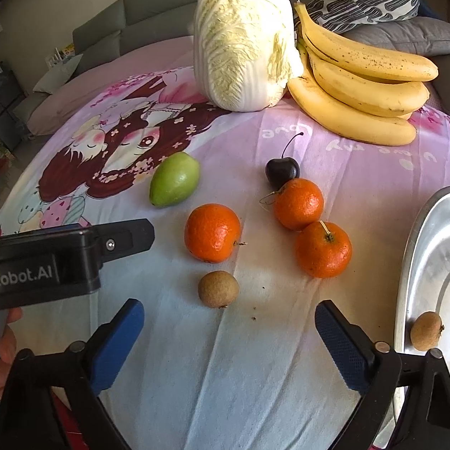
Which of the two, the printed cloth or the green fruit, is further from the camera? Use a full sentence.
Out of the printed cloth and the green fruit, the one further from the camera is the green fruit.
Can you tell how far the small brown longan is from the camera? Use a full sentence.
The camera is separated from the small brown longan by 5.0 inches.
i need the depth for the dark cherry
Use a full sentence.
The image puts the dark cherry at a depth of 6.3 inches.
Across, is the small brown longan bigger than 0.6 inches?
Yes.
